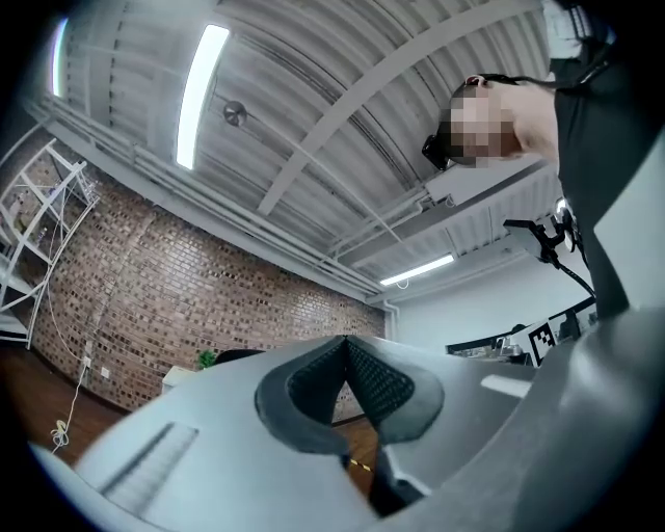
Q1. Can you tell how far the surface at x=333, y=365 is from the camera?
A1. About 9.4 centimetres.

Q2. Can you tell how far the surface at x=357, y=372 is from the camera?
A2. About 9.4 centimetres.

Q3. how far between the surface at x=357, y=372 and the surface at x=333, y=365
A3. About 1.8 centimetres.

